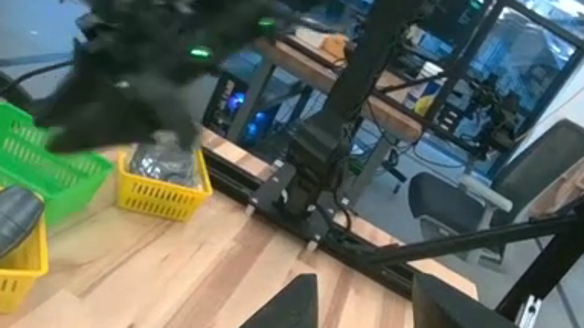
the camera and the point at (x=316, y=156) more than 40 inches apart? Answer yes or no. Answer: no
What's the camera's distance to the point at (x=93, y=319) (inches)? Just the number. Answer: 18.0
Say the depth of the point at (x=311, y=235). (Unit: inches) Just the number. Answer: 28.8
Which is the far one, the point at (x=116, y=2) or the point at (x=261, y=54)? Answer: point at (x=261, y=54)
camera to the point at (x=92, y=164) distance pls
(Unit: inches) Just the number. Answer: 23.2
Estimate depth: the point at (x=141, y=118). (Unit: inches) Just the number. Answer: 14.5
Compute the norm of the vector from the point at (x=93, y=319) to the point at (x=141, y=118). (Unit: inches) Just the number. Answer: 8.3
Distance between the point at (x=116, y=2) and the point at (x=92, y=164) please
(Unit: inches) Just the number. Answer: 11.1
